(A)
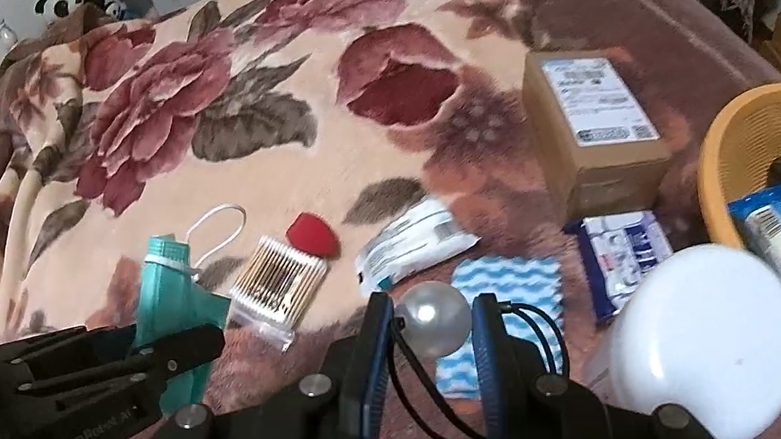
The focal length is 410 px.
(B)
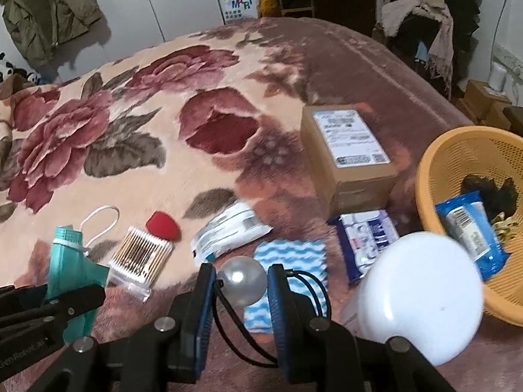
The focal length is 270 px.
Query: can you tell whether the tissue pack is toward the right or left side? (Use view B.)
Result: Right
